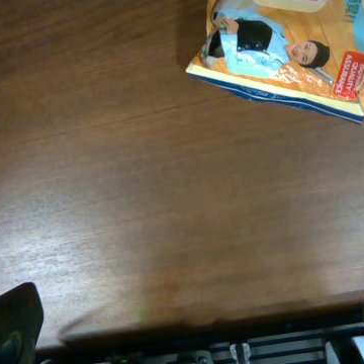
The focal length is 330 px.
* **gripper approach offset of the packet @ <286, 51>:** 16.3 centimeters
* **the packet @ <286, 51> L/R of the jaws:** right
